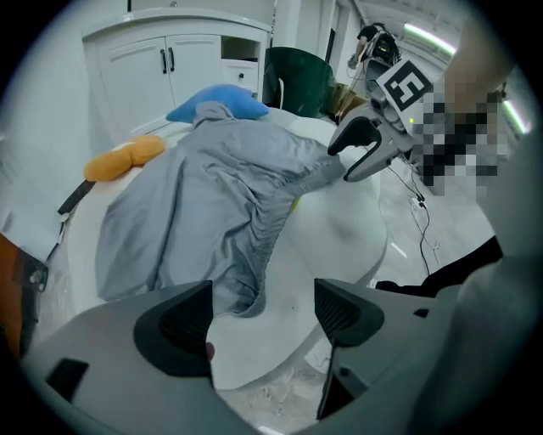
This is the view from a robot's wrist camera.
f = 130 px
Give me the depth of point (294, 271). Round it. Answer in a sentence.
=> From where the picture was taken, point (294, 271) is about 0.15 m away.
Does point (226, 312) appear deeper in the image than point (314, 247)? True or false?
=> false
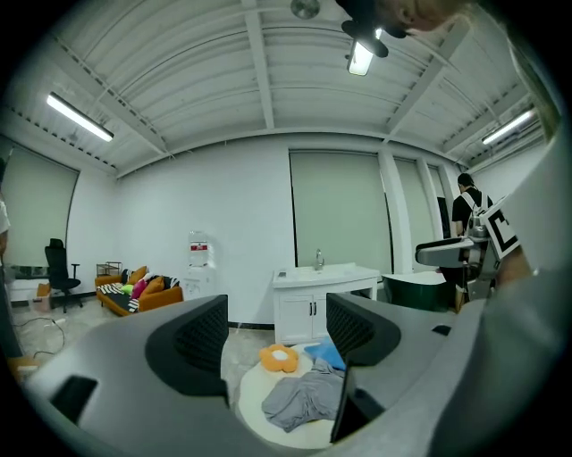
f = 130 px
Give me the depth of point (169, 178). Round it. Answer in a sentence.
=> From where the picture was taken, point (169, 178) is about 1.72 m away.
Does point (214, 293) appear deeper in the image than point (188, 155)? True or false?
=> false
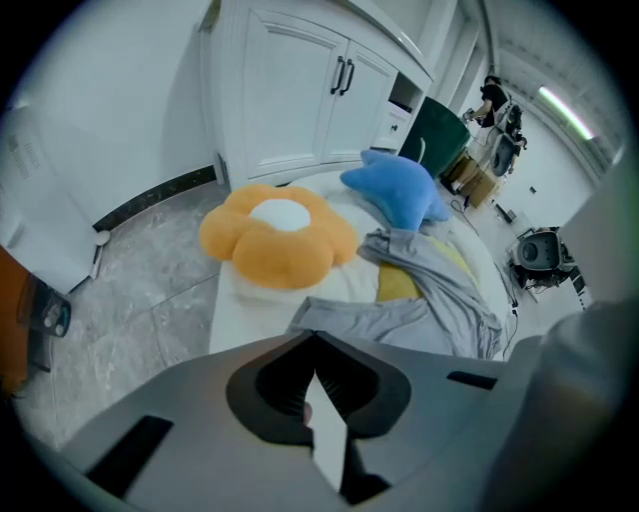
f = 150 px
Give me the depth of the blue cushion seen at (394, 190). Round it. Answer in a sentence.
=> From where the picture was taken, the blue cushion seen at (394, 190) is about 0.35 m away.
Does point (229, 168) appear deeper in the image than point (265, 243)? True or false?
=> true
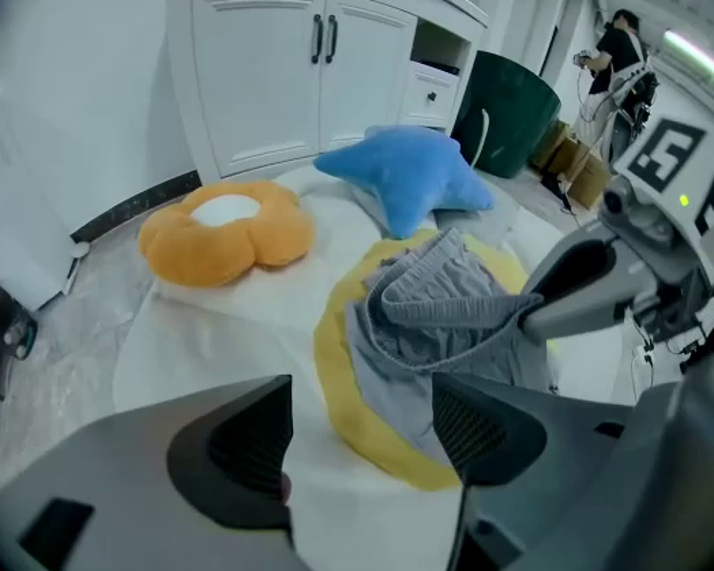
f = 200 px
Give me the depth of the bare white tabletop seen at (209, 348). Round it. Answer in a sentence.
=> From where the picture was taken, the bare white tabletop seen at (209, 348) is about 0.20 m away.
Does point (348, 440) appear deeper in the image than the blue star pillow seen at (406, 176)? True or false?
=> false
